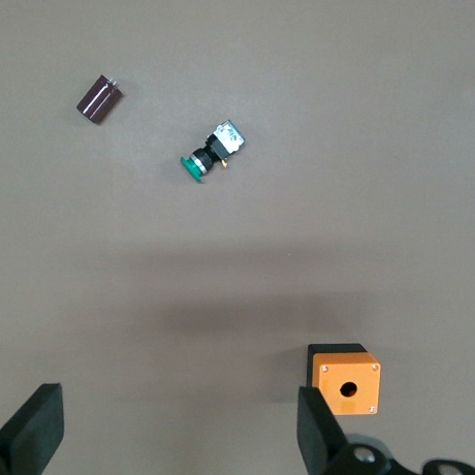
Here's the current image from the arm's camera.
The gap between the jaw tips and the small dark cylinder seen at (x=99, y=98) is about 41.6 cm.
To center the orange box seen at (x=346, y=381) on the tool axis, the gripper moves 18.7 cm right and 14.6 cm down.
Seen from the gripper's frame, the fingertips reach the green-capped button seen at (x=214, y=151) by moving 1.9 cm right, 14.1 cm up and 34.5 cm forward.
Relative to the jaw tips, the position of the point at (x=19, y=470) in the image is lower.
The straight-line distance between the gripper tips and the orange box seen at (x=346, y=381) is 40.2 cm.
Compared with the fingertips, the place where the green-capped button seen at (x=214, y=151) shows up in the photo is higher.
